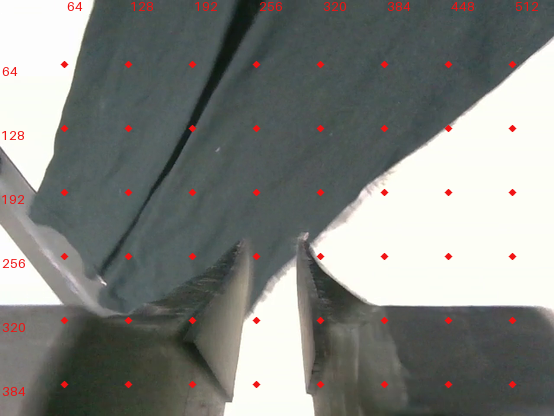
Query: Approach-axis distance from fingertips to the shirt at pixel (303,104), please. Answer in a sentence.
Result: The fingertips would draw even with the shirt at pixel (303,104) after a forward move of 10.3 centimeters.
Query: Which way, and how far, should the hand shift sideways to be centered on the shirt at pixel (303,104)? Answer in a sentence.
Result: Taken left-right from the claw, the shirt at pixel (303,104) is located 1.7 centimeters right.
